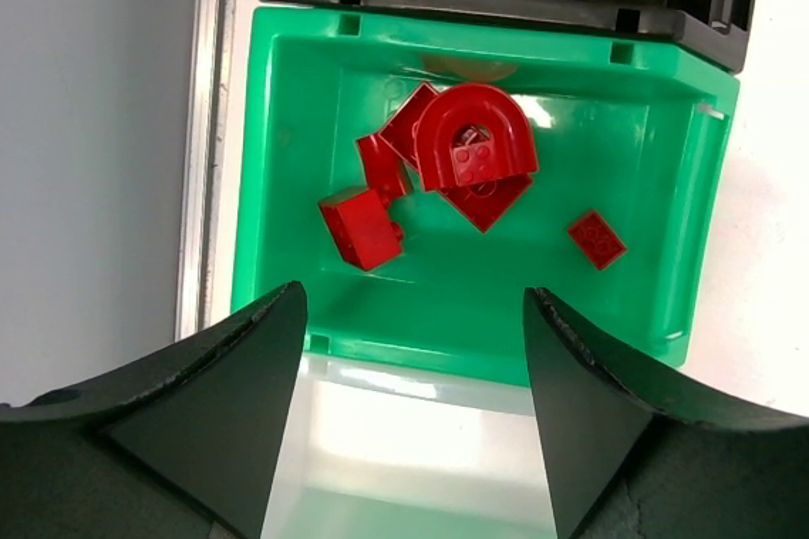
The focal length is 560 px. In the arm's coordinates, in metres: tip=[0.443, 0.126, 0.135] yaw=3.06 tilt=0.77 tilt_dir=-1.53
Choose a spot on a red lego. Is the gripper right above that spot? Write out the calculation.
Red lego: pixel (599, 242)
Spot straight below the gripper: (453, 236)
Gap right in the image ≈ 0.066 m
Gap up in the image ≈ 0.000 m
Image right, in the arm's axes = (cos(yaw), sin(yaw)) = (cos(3.06), sin(3.06)) = (-0.997, 0.082)
Image up, in the arm's axes = (-sin(yaw), cos(yaw)) = (-0.082, -0.997)
Move = gap right * image right + gap up * image up = 0.066 * (-0.997, 0.082) + 0.000 * (-0.082, -0.997) = (-0.066, 0.005) m
Target = tip + move = (0.443, 0.126) + (-0.066, 0.005) = (0.377, 0.131) m
Distance to move = sqrt((-0.066)^2 + 0.005^2) = 0.066 m
Lined up (within 0.02 m)? 0.066 >= 0.02, so no
